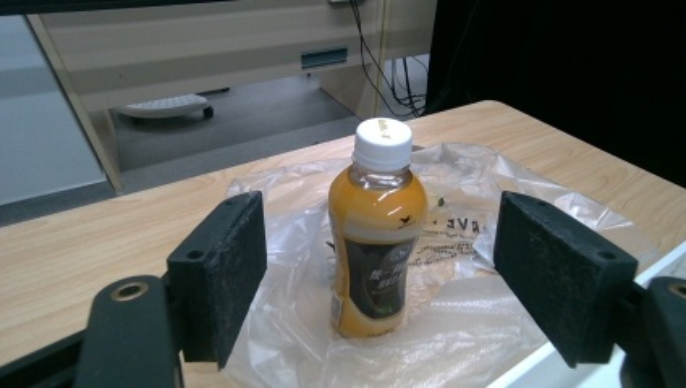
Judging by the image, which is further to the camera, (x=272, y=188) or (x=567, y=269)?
(x=272, y=188)

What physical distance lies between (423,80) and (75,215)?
1772 millimetres

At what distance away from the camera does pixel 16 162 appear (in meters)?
1.119

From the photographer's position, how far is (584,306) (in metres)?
0.069

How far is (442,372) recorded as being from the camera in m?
0.162

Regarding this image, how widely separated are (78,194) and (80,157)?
0.154 m

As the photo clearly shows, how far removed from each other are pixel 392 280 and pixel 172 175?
1422 millimetres

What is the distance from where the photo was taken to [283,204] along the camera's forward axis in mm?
298

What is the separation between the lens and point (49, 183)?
120.7 cm

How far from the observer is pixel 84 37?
1.048 m

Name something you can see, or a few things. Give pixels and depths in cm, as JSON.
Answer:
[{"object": "bottle", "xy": [376, 235], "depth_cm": 19.1}]

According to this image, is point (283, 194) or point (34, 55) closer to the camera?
point (283, 194)

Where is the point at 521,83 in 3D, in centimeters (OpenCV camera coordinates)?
(71.0, -44.3, 139.2)

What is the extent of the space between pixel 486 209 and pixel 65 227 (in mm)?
419

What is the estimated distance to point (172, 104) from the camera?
1673 millimetres

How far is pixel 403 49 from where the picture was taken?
1637 mm

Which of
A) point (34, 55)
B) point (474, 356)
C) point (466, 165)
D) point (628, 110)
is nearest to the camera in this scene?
point (474, 356)

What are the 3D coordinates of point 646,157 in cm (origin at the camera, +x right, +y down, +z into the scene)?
(95.7, -11.6, 110.1)
